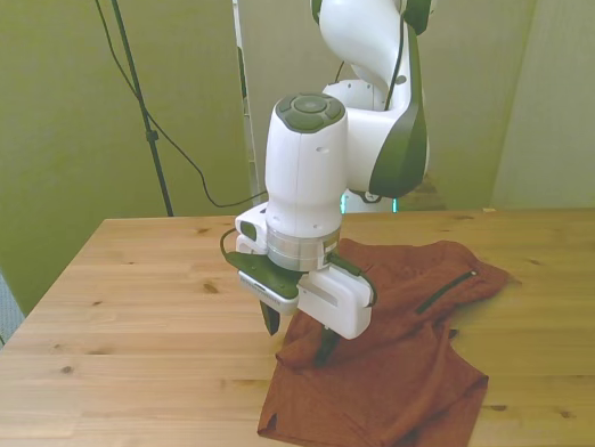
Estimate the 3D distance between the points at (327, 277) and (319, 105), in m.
0.185
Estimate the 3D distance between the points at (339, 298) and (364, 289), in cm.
3.1
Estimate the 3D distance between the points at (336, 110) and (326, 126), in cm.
2.3
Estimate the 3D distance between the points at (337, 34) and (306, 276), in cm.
33.8
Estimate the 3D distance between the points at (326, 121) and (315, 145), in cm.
2.5
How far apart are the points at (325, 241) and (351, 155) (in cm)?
10.1
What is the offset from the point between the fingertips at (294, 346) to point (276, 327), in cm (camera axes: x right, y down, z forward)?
-2.7, -2.3, 1.9
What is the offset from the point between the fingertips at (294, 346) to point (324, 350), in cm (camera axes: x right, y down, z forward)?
4.0, -0.5, -5.1
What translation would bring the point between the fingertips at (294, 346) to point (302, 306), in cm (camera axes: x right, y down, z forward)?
1.2, -6.8, -8.6
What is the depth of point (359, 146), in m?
0.498
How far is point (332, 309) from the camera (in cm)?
52.0
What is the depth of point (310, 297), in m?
0.538
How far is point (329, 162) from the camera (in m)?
0.434
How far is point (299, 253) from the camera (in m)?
0.490
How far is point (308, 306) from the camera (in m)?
0.548
